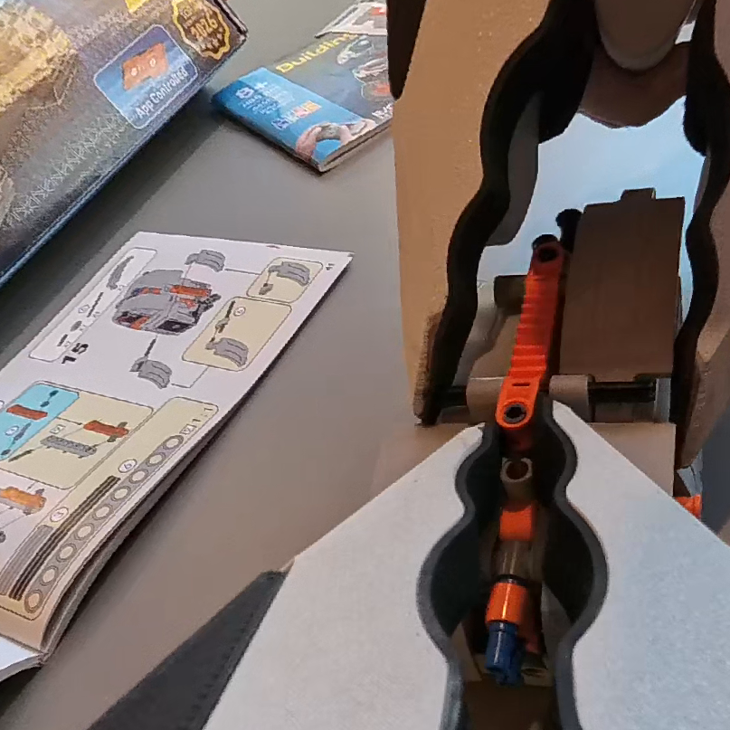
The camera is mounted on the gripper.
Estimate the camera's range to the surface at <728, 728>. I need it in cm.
6.2 cm.
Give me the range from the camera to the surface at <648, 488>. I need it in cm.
10.3 cm.
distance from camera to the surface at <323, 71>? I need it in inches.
17.8 in.
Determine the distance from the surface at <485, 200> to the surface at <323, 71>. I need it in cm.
32.3 cm.
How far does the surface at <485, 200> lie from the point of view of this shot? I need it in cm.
15.4 cm.
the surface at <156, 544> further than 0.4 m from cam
No.
